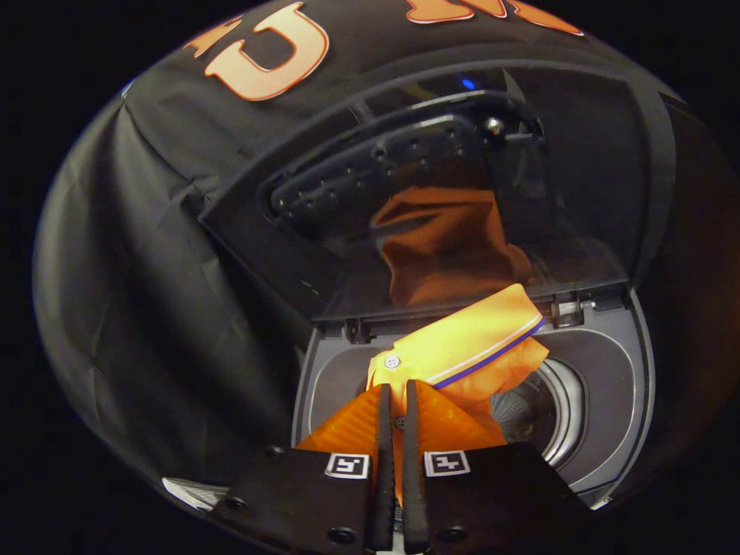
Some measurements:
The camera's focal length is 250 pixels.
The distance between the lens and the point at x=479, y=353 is 5.6 inches.
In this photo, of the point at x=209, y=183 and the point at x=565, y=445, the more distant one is the point at x=209, y=183.
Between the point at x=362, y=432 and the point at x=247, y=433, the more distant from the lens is the point at x=247, y=433.
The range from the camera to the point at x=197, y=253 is 22.2 inches.
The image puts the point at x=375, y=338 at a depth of 10.7 inches.
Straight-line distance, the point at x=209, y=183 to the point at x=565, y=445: 34.8 inches.
